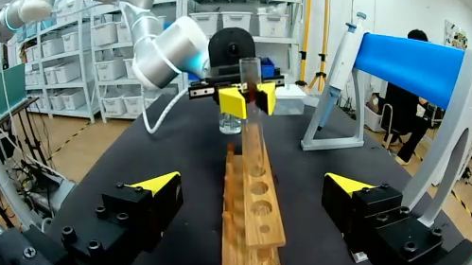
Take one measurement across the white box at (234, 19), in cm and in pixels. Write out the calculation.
Actual size ≈ 25.9 cm
Opposite edges: (222, 18), (250, 22)
Size in pixels = sqrt((250 - 222)^2 + (22 - 18)^2) = 28 px
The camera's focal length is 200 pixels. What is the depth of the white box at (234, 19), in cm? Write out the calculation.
Depth = focal length * actual size / size in pixels = 200 * 25.9 / 28 = 185.0 cm
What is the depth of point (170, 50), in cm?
36.8
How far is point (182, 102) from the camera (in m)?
0.70
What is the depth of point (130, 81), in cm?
189.6
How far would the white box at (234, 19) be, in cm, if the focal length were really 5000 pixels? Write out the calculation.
Depth = focal length * actual size / size in pixels = 5000 * 25.9 / 28 = 4625.0 cm
